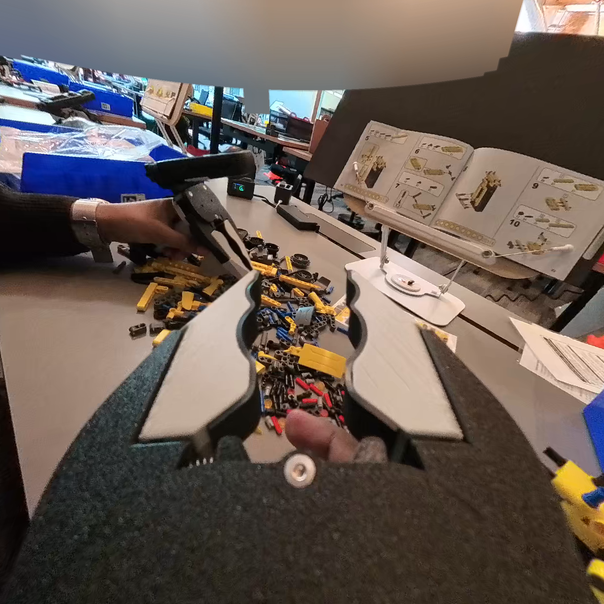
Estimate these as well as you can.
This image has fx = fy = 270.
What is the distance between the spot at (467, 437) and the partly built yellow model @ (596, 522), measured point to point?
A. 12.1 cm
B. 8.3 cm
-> A.
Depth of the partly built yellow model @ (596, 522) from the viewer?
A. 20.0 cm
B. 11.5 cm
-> B.
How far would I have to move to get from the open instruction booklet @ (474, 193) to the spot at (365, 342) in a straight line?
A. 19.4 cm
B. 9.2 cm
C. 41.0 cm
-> C.
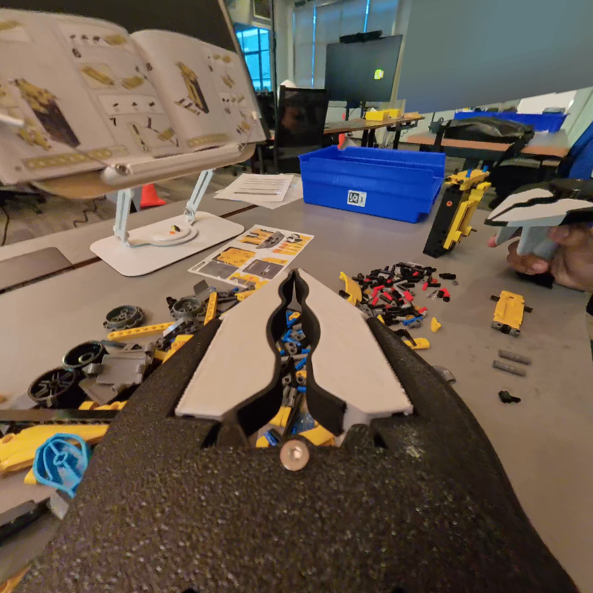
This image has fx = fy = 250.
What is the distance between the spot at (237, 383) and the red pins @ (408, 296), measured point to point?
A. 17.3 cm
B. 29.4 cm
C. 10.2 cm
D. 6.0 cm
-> B.
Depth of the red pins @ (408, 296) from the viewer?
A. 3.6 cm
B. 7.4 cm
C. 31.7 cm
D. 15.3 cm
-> C.
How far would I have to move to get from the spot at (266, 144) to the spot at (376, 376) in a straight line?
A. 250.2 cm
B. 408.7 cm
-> A.
